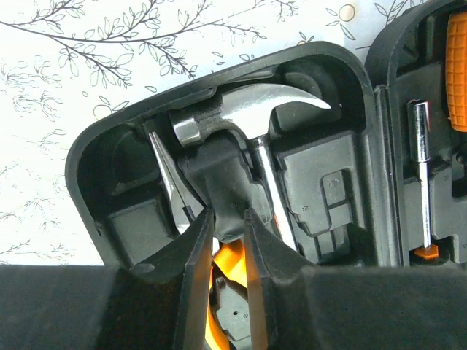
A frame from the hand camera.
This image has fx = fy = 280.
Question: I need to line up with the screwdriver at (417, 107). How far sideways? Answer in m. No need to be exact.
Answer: Right 0.10 m.

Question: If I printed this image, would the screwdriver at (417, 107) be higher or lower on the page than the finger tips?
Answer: Higher.

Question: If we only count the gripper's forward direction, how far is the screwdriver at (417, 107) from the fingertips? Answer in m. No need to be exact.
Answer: 0.04 m.

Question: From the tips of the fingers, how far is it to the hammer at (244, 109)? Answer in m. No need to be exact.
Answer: 0.06 m.

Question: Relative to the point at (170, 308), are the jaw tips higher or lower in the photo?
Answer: Higher.

